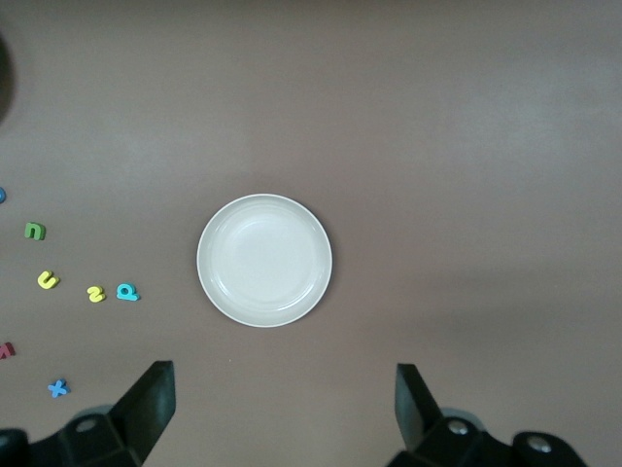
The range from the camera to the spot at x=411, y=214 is 0.57 metres.
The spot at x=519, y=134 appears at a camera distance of 0.56 metres.
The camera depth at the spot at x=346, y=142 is 0.56 metres.
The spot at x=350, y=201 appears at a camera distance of 0.57 metres.
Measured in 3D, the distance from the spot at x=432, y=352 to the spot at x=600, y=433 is 0.30 metres.
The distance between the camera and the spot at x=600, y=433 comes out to 0.60 metres.
